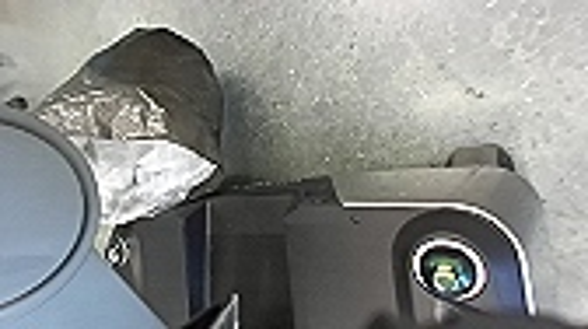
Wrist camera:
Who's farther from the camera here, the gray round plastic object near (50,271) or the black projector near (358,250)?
As for the gray round plastic object near (50,271) and the black projector near (358,250), the farther away is the black projector.
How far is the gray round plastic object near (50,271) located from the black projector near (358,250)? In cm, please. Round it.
The vector from the gray round plastic object near (50,271) to the black projector near (358,250) has a length of 25 cm.
